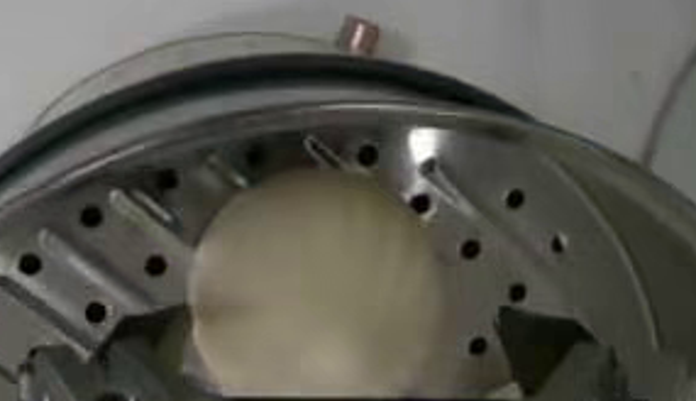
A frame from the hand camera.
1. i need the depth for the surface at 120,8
Approx. 36.3 centimetres
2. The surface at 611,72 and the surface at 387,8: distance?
Approx. 13.4 centimetres
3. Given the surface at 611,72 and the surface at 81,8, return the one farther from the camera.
The surface at 611,72
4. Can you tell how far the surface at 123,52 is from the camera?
Approx. 37.0 centimetres
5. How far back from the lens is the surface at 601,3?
Approx. 42.5 centimetres
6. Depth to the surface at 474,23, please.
Approx. 40.9 centimetres
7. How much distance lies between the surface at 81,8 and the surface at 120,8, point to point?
Approx. 1.8 centimetres
